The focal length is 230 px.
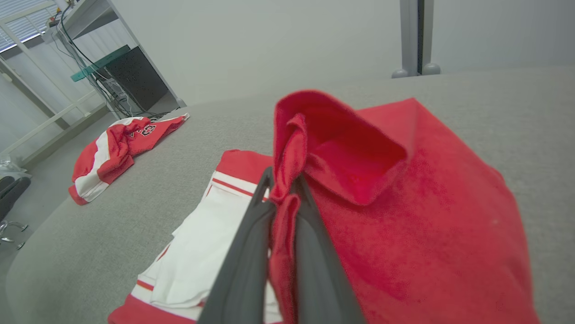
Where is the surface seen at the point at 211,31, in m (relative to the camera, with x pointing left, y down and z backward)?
(0.250, -0.426, -0.718)

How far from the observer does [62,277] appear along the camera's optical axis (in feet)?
0.857

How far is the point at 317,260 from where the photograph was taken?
6.3cm

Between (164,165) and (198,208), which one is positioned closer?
(198,208)

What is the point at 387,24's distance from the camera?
50.6cm

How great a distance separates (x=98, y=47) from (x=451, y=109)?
279.3 centimetres

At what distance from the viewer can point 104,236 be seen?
279mm

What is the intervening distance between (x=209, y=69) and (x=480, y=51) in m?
0.818

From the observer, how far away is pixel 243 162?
0.829 ft

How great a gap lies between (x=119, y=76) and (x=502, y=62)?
2.174 m

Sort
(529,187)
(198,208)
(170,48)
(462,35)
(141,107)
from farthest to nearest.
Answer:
(141,107), (170,48), (462,35), (198,208), (529,187)

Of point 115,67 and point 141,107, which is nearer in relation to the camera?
point 115,67

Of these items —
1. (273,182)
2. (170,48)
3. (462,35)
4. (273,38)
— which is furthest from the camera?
(170,48)

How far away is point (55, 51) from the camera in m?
2.035

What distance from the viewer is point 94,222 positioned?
0.311 metres

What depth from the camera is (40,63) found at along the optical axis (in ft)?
6.492

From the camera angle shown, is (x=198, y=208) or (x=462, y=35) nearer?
(x=198, y=208)

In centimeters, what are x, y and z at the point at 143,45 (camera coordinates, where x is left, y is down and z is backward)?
(59.1, -48.0, -89.0)

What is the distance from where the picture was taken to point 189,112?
0.522m

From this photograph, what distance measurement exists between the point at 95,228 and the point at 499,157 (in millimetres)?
460

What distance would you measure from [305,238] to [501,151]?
0.197 metres

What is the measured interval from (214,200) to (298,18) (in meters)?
0.552

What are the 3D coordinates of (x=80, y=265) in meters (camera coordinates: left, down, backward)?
(0.255, 0.127, -0.262)
